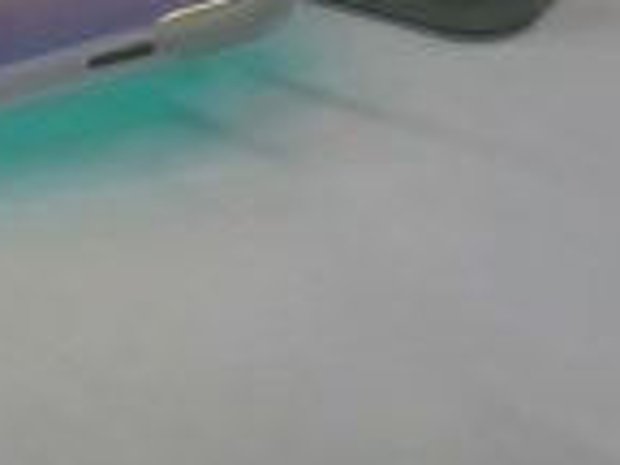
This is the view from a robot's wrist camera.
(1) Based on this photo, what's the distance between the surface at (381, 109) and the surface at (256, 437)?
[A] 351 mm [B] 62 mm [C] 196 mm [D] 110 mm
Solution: D
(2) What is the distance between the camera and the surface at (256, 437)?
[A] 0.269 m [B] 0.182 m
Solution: B
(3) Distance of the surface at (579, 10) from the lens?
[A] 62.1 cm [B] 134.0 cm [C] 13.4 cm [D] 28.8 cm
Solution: D
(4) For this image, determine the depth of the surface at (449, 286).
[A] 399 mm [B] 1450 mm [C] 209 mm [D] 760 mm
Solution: C
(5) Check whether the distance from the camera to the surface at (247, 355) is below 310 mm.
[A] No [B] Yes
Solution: B
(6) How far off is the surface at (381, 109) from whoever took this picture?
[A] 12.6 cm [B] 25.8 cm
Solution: B
